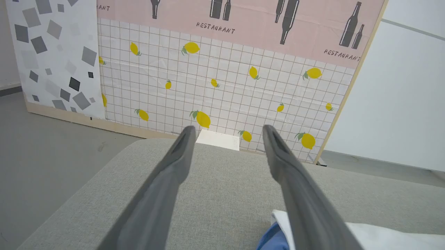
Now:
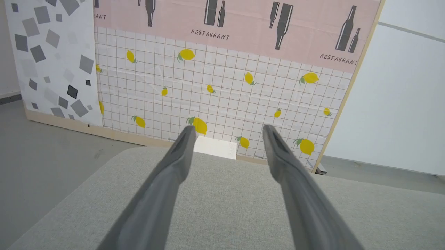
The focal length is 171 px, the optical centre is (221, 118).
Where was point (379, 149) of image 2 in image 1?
[377, 144]
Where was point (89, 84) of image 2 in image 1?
[91, 76]
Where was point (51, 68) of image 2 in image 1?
[53, 59]
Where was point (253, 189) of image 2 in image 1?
[263, 179]
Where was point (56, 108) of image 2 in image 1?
[58, 100]
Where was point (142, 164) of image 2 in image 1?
[154, 155]
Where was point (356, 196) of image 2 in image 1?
[360, 187]
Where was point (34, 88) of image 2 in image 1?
[35, 80]
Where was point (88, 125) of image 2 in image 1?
[90, 117]
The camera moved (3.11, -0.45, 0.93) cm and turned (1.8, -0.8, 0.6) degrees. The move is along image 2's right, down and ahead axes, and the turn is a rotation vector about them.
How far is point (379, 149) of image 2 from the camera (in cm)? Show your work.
Match in image 1: (377, 144)
Lens distortion: too large to triangulate
Estimated depth ~ 108.0 cm
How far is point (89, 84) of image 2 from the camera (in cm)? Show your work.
Match in image 1: (91, 76)
Lens distortion: small
Without the rotation = (91, 76) rotated by (-1.8, 0.8, -0.6) degrees = (95, 83)
Shift in x = 95 - 89 = 6 px, too small to triangulate
Estimated depth ~ 92.2 cm
